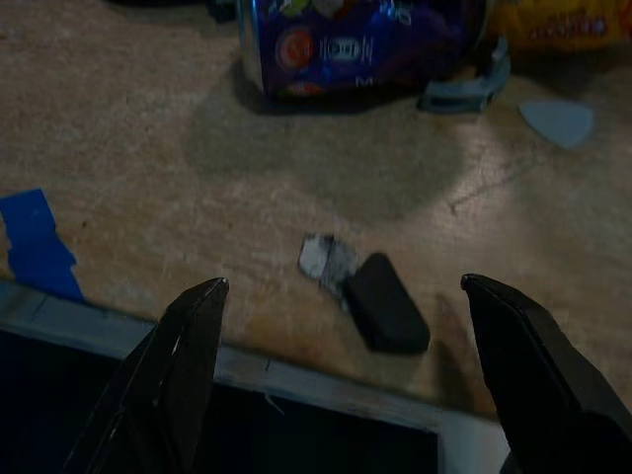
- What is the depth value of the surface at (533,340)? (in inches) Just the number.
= 3.1
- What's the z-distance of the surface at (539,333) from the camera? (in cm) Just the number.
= 7.8
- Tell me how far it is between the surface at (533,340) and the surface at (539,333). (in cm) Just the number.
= 0.2
